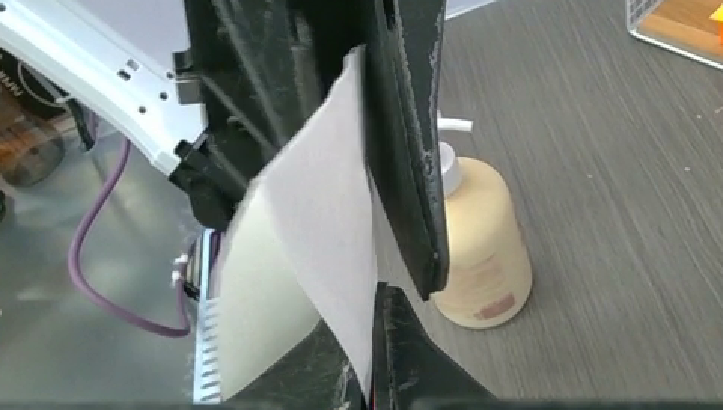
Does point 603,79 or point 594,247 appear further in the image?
point 603,79

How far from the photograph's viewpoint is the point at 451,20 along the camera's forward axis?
2.351 ft

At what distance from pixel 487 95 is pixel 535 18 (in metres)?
0.112

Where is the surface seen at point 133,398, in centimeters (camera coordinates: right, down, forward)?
(-19.5, 16.6, 55.9)

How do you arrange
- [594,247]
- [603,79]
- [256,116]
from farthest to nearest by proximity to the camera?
[603,79], [594,247], [256,116]

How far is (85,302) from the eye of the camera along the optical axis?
655 mm

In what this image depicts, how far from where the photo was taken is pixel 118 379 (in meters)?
0.579

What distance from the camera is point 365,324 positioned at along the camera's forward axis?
4.30 inches

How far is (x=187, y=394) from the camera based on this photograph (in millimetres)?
541

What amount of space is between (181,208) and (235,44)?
0.554m

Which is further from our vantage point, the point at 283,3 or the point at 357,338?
the point at 283,3

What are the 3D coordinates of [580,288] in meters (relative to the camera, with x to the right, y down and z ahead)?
(0.161, 0.061, 0.470)

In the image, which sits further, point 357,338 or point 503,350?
point 503,350

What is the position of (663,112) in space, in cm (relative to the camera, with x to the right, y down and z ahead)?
(25.5, -7.8, 54.0)

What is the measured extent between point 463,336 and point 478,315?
0.031 metres

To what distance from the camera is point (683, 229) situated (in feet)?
1.538

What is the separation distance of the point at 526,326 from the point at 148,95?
12.52 inches

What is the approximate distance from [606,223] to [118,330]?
445 mm

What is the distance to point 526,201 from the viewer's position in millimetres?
534

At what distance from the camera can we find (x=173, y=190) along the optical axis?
0.710m

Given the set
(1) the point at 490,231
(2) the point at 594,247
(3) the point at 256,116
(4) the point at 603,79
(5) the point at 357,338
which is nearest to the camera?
(5) the point at 357,338

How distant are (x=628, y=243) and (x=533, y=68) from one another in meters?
0.219

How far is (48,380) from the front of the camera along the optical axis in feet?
1.996
